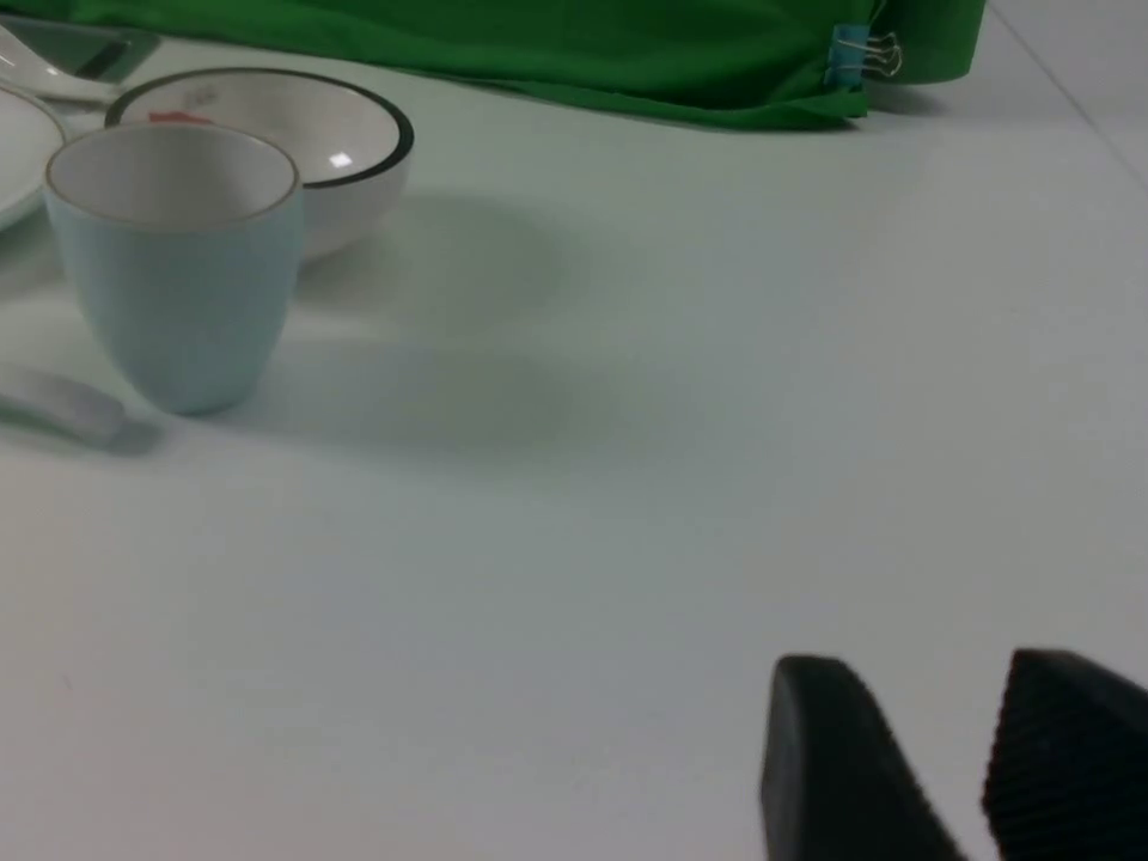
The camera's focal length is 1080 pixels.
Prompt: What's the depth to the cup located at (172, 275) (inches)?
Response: 12.1 in.

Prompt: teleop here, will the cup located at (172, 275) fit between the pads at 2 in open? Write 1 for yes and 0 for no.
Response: 0

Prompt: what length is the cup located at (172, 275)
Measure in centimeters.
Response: 9.6 cm.

